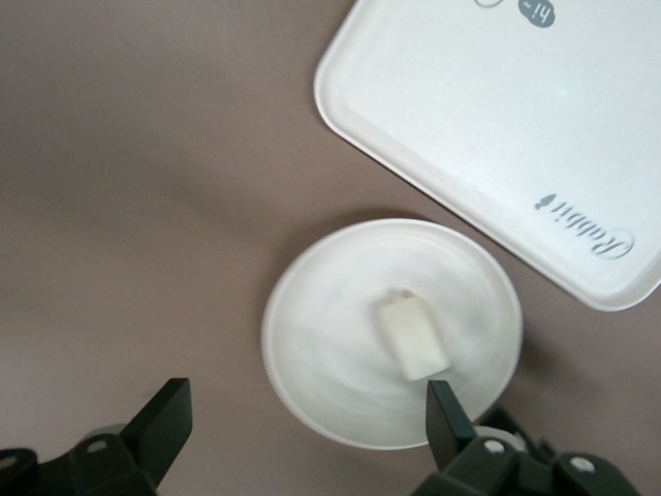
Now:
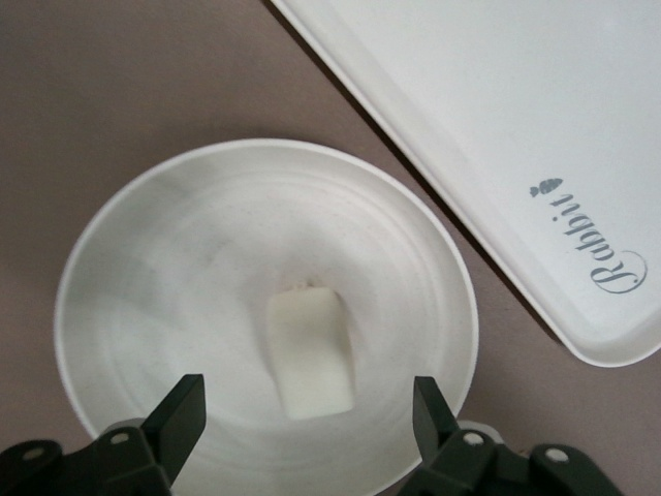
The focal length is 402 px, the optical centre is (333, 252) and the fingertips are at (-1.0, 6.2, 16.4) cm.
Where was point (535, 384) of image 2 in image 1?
[570, 331]
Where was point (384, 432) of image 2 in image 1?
[472, 378]
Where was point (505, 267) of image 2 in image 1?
[528, 259]
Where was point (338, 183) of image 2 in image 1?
[409, 233]
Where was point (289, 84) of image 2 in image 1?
[369, 181]
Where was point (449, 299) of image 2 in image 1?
[495, 288]
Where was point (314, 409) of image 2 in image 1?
[425, 370]
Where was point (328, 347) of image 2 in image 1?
[426, 333]
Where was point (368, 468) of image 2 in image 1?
[466, 404]
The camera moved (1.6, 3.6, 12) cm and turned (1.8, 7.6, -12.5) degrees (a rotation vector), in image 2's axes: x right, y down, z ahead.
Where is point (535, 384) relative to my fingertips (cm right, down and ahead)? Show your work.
Match in image 1: (570, 331)
Lens distortion: small
Corrected for the turn = (570, 331) rotated by (-1.8, -7.6, 12.5) degrees = (483, 380)
Disparity in x = 483 - 535 = -52 px
Pixels from centre = 483 - 333 = 150 px
Depth = (focal length · move right - pixels from centre · move ahead) / disparity = (402 · 1.6 - 150 · 12) / (-52) = (643.2 - 1800) / (-52) = -1156.8 / (-52) = 22.2 cm
Right of the camera = (x - centre x) · depth / focal length = (535 - 333) · 22.2 / 402 = 11.2 cm
Down from the camera = (y - centre y) · depth / focal length = (384 - 252) · 22.2 / 402 = 7.3 cm
Offset = (right, down, depth) - fingertips = (11.2, 7.3, 22.2) - (-1.0, 6.2, 16.4) = (12.2, 1.1, 5.8) cm
Would the fingertips close on that exact spot? no
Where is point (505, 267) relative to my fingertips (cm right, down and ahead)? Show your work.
Match in image 1: (528, 259)
Lens distortion: small
Corrected for the turn = (528, 259) rotated by (-1.8, -7.6, 12.5) degrees = (460, 305)
Disparity in x = 460 - 505 = -45 px
Pixels from centre = 460 - 333 = 127 px
Depth = (focal length · move right - pixels from centre · move ahead) / disparity = (402 · 1.6 - 127 · 12) / (-45) = (643.2 - 1524) / (-45) = -880.8 / (-45) = 19.6 cm
Right of the camera = (x - centre x) · depth / focal length = (505 - 333) · 19.6 / 402 = 8.4 cm
Down from the camera = (y - centre y) · depth / focal length = (267 - 252) · 19.6 / 402 = 0.7 cm
Offset = (right, down, depth) - fingertips = (8.4, 0.7, 19.6) - (-1.0, 6.2, 16.4) = (9.4, -5.5, 3.2) cm
Would the fingertips close on that exact spot? no
